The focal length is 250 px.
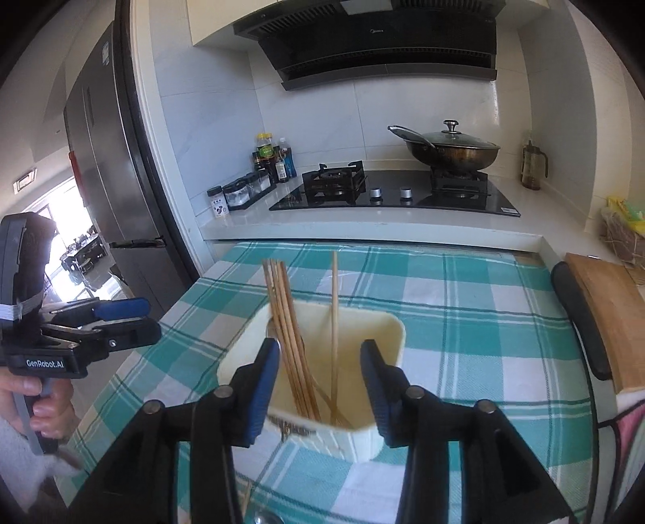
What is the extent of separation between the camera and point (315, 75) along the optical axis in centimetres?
75.0

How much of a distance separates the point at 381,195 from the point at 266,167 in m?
0.600

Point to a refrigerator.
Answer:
(105, 169)

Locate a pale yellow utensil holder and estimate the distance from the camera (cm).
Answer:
(389, 329), 23.4 cm

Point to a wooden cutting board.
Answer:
(609, 319)

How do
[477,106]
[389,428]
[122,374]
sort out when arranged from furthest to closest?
[477,106] → [122,374] → [389,428]

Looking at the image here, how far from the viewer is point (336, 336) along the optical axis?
0.264 m

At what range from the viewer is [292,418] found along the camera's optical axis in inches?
6.75

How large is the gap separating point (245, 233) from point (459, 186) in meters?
0.675

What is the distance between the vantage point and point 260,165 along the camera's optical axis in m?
1.002

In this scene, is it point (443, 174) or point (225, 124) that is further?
point (225, 124)

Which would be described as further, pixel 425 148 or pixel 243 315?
pixel 425 148

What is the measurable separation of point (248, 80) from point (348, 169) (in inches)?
28.00

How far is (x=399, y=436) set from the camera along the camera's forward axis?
6.2 centimetres

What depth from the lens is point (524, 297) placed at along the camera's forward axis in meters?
0.351

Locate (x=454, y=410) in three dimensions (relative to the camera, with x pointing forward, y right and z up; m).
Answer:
(0.064, 0.045, -0.043)

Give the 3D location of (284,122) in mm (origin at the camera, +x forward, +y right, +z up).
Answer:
(1008, -162, 747)

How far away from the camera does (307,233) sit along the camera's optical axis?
0.649 m

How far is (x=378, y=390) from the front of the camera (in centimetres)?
8.2

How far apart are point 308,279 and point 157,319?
4.695ft
